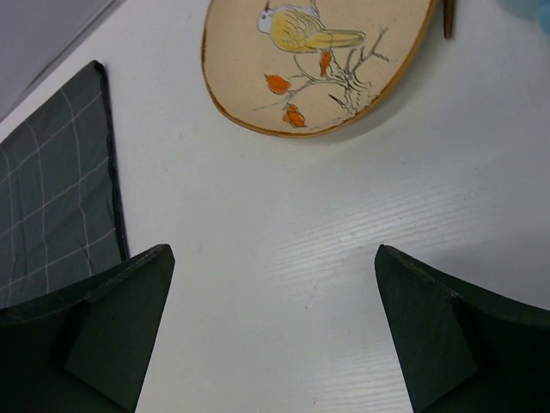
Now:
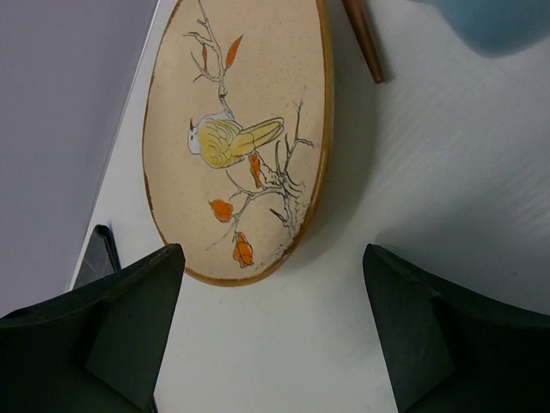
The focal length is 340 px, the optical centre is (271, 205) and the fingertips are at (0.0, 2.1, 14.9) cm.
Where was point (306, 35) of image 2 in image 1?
out of view
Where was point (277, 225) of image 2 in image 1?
[334, 106]
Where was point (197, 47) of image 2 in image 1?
out of view
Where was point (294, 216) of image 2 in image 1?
[355, 102]
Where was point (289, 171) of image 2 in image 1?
[356, 72]
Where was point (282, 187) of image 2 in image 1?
[346, 81]
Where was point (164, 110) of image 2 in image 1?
out of view
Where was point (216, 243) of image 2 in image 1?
[265, 107]
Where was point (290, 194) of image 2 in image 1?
[353, 88]
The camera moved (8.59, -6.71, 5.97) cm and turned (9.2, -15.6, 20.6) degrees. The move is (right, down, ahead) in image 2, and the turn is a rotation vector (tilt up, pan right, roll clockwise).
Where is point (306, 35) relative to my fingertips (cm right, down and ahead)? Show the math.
Same point in image 1: out of view, so can't triangulate
Estimated depth ≈ 16.3 cm
Right of the camera = (x - centre x) × depth / focal length = (306 - 271) × 16.3 / 340 = 1.7 cm
Down from the camera = (y - centre y) × depth / focal length = (35 - 205) × 16.3 / 340 = -8.2 cm
Offset = (right, down, depth) - fingertips = (1.7, -8.2, 16.3) - (0.0, 2.1, 14.9) = (1.7, -10.3, 1.4) cm
Between the fingers? no
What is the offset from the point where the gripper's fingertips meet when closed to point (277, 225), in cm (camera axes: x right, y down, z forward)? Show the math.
Same point in image 1: (334, 106)
Lens distortion: small
Corrected for the turn = (334, 106) rotated by (-9.2, 15.6, -20.6) degrees = (399, 124)
Disparity in x = 399 - 277 = 122 px
Pixels from centre = 399 - 271 = 128 px
Depth = (focal length × move right - pixels from centre × move ahead) / disparity = (340 × 8.59 - 128 × 5.97) / 122 = (2920.6 - 764.16) / 122 = 2156.44 / 122 = 17.7 cm
Right of the camera = (x - centre x) × depth / focal length = (277 - 271) × 17.7 / 340 = 0.3 cm
Down from the camera = (y - centre y) × depth / focal length = (225 - 205) × 17.7 / 340 = 1.0 cm
Offset = (right, down, depth) - fingertips = (0.3, 1.0, 17.7) - (0.0, 2.1, 14.9) = (0.3, -1.1, 2.8) cm
Between the fingers? no
